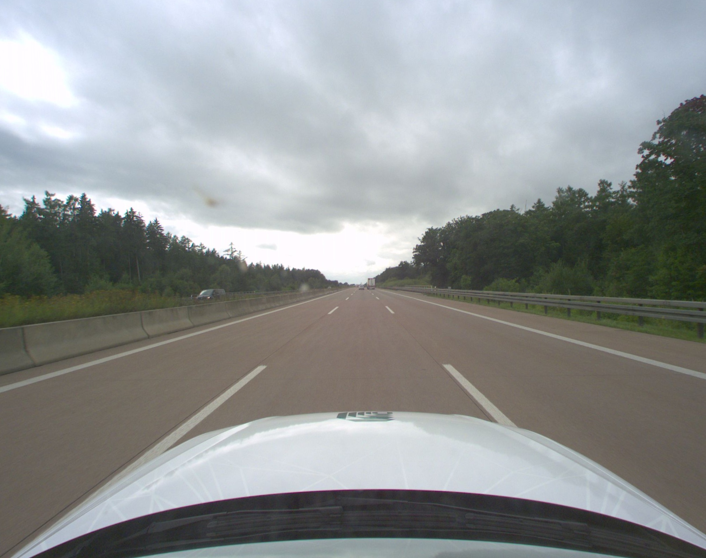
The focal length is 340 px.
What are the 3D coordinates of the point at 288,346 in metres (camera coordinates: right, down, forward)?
(-1.62, 1.68, 8.59)

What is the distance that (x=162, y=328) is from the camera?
1131 centimetres

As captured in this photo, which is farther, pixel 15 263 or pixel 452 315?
pixel 15 263

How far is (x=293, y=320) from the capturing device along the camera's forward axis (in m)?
15.3

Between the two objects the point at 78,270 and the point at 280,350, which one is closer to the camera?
the point at 280,350

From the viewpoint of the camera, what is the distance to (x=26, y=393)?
202 inches

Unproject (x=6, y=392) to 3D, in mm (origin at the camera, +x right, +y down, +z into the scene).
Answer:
(-5202, 1679, 5218)

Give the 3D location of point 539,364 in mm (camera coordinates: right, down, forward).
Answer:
(3478, 1574, 6260)

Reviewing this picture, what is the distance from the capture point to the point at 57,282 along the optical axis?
5280 cm

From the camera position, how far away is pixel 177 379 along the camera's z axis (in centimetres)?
571

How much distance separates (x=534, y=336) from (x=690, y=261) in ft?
113

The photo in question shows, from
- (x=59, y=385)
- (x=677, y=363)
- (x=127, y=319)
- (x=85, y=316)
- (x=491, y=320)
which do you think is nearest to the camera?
(x=59, y=385)

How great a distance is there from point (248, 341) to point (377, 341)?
363 centimetres

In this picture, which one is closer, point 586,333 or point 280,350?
point 280,350

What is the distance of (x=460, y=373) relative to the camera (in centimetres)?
573

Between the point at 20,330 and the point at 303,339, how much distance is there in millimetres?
5957

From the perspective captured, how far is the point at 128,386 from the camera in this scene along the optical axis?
534cm

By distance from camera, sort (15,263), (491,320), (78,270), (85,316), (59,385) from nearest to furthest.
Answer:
1. (59,385)
2. (85,316)
3. (491,320)
4. (15,263)
5. (78,270)

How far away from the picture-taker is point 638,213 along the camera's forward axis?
6987 centimetres

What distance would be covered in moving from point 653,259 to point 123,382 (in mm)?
57765

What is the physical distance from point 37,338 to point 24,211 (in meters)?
100

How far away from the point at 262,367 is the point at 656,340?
9629mm

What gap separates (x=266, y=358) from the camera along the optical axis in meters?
7.19
